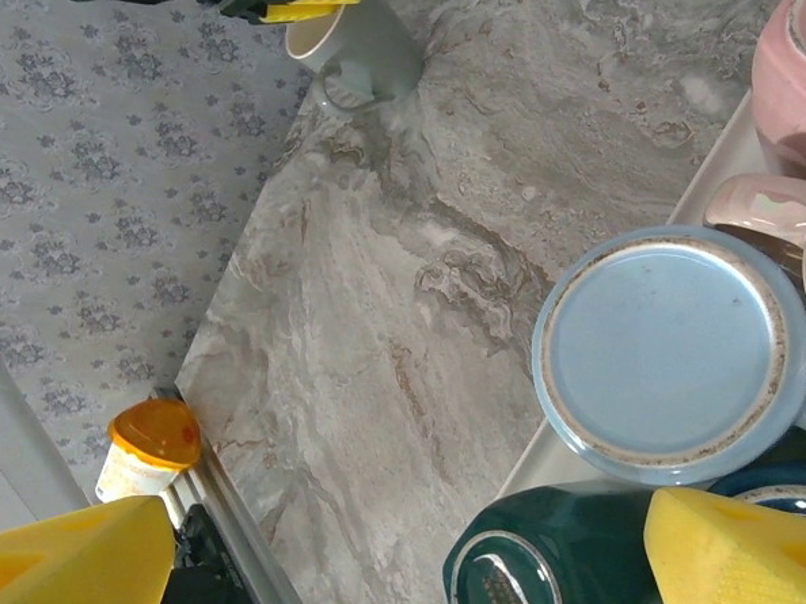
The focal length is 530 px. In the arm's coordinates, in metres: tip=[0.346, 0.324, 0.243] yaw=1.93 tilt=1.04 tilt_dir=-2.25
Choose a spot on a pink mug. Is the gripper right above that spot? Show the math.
Pink mug: pixel (795, 72)
Spot straight below the gripper: (722, 522)
Offset right in the picture ≈ 0.078 m
Offset up in the picture ≈ 0.133 m
Picture right, in the arm's axes = (cos(yaw), sin(yaw)) = (cos(1.93), sin(1.93)) = (-0.352, 0.936)
Picture up, in the arm's axes = (-sin(yaw), cos(yaw)) = (-0.936, -0.352)
Move = offset right × picture right + offset up × picture up = 0.078 × (-0.352, 0.936) + 0.133 × (-0.936, -0.352) = (-0.152, 0.026) m
Goal = tip + move = (0.346, 0.324) + (-0.152, 0.026) = (0.194, 0.350) m
Distance to move = √((-0.152)² + 0.026²) = 0.154 m
Lined up (within 0.02 m)? 0.154 ≥ 0.02, so no
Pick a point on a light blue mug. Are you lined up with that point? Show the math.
Light blue mug: pixel (666, 350)
Spot straight below the gripper: (722, 522)
Offset right in the picture ≈ 0.014 m (as if seen from straight overhead; perspective puts the point's pixel left of the landing spot)
Offset up in the picture ≈ 0.061 m
Picture right, in the arm's axes = (cos(yaw), sin(yaw)) = (cos(1.93), sin(1.93)) = (-0.352, 0.936)
Picture up, in the arm's axes = (-sin(yaw), cos(yaw)) = (-0.936, -0.352)
Move = offset right × picture right + offset up × picture up = 0.014 × (-0.352, 0.936) + 0.061 × (-0.936, -0.352) = (-0.062, -0.008) m
Goal = tip + move = (0.346, 0.324) + (-0.062, -0.008) = (0.284, 0.316) m
Distance to move = √((-0.062)² + (-0.008)²) = 0.063 m
Lined up (within 0.02 m)? 0.063 ≥ 0.02, so no
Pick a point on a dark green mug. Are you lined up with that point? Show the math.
Dark green mug: pixel (538, 573)
Spot straight below the gripper: (722, 522)
Offset right in the picture ≈ -0.036 m
Offset up in the picture ≈ -0.015 m
Picture right, in the arm's axes = (cos(yaw), sin(yaw)) = (cos(1.93), sin(1.93)) = (-0.352, 0.936)
Picture up, in the arm's axes = (-sin(yaw), cos(yaw)) = (-0.936, -0.352)
Move = offset right × picture right + offset up × picture up = -0.036 × (-0.352, 0.936) + (-0.015) × (-0.936, -0.352) = (0.027, -0.028) m
Goal = tip + move = (0.346, 0.324) + (0.027, -0.028) = (0.373, 0.296) m
Distance to move = √(0.027² + (-0.028)²) = 0.039 m
Lined up (within 0.02 m)? 0.039 ≥ 0.02, so no
